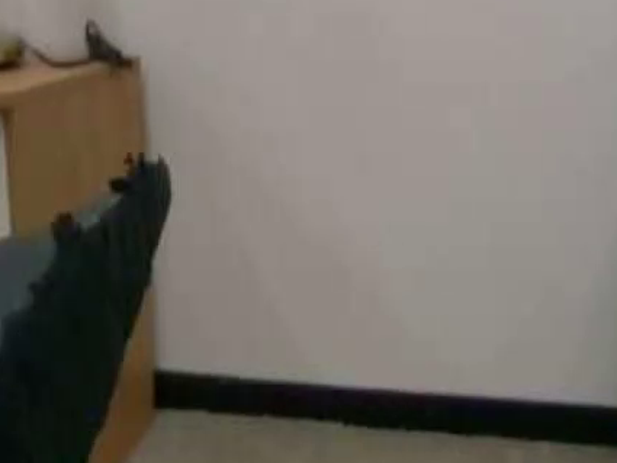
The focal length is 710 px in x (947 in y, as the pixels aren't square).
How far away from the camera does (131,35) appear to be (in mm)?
1120

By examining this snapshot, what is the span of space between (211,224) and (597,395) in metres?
0.637

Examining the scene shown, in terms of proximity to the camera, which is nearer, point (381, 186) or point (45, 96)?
point (45, 96)

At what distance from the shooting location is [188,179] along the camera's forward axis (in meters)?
1.142

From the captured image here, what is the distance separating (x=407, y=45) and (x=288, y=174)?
0.236 meters

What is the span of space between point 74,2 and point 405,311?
2.039ft

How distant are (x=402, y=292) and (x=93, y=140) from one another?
47.3cm

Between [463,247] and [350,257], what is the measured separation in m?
0.176

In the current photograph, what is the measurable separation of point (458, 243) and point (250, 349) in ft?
1.178

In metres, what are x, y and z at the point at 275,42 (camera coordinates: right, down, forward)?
(-0.046, -0.213, 1.070)

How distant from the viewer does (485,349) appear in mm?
1086

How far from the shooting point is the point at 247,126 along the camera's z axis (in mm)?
1104

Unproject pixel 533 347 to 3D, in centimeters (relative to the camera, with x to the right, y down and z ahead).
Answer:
(35.1, 13.5, 106.9)

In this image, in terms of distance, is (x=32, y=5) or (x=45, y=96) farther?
(x=32, y=5)

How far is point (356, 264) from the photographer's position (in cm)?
110.6

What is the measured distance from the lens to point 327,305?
1129 millimetres

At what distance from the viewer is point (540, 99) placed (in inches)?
39.18

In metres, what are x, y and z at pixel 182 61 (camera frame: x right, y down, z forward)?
(-0.187, -0.196, 1.109)

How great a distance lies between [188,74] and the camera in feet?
3.643

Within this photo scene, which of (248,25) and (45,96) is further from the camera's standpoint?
(248,25)

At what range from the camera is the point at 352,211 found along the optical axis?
3.583ft
